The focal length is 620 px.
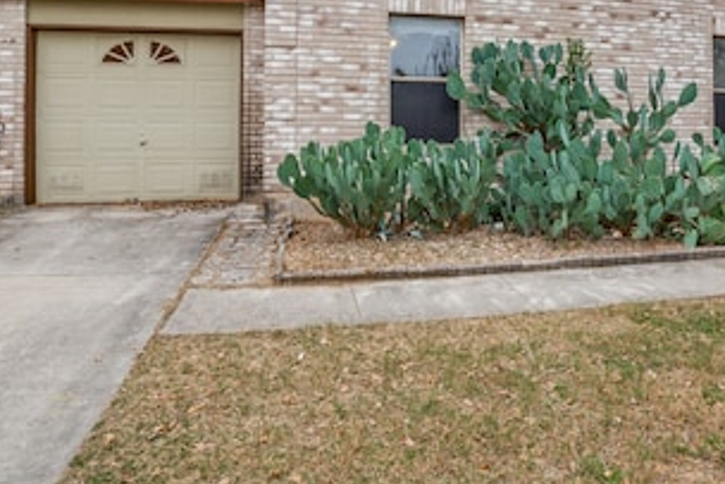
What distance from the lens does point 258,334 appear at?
4.07 metres

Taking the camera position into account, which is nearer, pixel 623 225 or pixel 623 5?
pixel 623 225

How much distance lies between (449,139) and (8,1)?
6.21 metres

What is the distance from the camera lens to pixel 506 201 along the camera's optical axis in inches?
250

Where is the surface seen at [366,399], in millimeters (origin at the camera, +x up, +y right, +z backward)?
(-708, 54, -3126)

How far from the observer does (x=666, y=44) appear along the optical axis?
781 centimetres

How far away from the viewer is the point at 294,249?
6.21 metres

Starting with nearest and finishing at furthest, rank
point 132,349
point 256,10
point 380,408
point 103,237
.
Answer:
point 380,408 → point 132,349 → point 103,237 → point 256,10

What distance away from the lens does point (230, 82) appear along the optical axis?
9426 millimetres

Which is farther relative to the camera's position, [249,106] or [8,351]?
[249,106]

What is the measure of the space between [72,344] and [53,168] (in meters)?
6.21

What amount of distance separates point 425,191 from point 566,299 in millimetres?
2055

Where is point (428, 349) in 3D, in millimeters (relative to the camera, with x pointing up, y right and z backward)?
(-586, 407, -3683)

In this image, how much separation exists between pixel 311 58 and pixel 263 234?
2.18 meters

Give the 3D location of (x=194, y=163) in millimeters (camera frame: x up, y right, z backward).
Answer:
(1241, -2362, -9656)

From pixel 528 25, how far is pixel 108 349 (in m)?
6.10

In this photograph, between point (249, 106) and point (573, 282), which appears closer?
point (573, 282)

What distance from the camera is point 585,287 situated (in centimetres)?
477

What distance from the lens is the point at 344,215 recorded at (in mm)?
6270

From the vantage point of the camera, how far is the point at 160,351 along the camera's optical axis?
3904 millimetres

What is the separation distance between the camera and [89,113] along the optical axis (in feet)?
31.0

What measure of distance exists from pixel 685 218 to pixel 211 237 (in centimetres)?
498

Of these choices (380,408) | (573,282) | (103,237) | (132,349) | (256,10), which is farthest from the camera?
(256,10)
